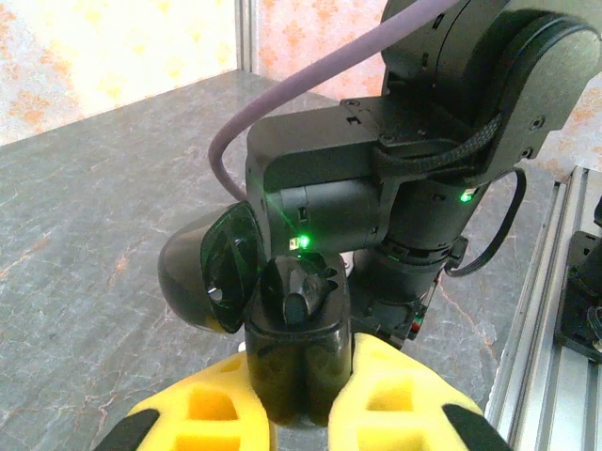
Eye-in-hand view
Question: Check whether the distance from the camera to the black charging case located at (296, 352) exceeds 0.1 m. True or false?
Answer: false

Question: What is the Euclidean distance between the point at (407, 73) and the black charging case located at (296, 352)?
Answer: around 0.151 m

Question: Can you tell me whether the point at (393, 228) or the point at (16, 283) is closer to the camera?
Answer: the point at (393, 228)

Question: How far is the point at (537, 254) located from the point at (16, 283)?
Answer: around 0.581 m

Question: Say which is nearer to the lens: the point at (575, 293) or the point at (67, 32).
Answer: the point at (575, 293)

